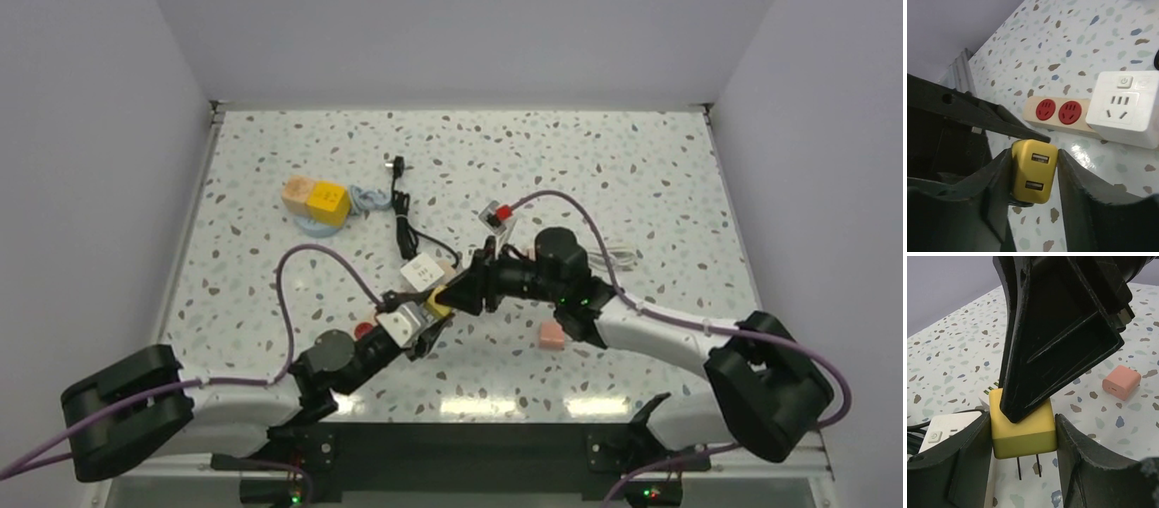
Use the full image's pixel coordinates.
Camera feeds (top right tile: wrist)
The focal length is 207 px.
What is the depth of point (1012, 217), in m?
0.328
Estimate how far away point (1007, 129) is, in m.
0.153
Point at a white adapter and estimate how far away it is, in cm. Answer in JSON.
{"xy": [1127, 108], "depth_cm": 18.5}
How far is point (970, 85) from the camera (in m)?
0.544
